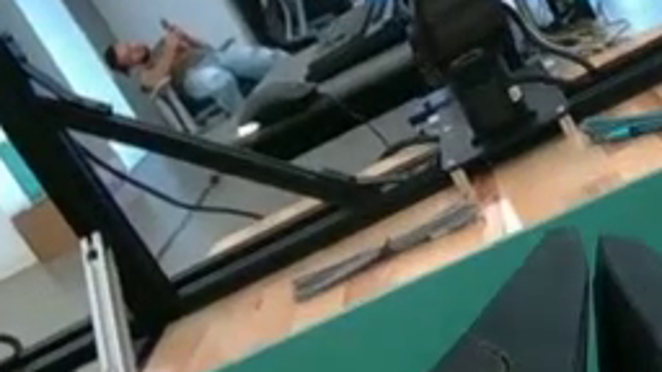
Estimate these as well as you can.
Q: Estimate depth: point (469, 259). Reply in plain English.
A: The distance from the camera to point (469, 259) is 31 cm.
Q: depth of point (378, 280)
Reply in plain English.
A: Relative to the camera, point (378, 280) sits at a depth of 66 cm.
Q: What's the distance to point (337, 148) from the camera position? Reply in plain English.
A: The estimated depth of point (337, 148) from the camera is 113 cm.
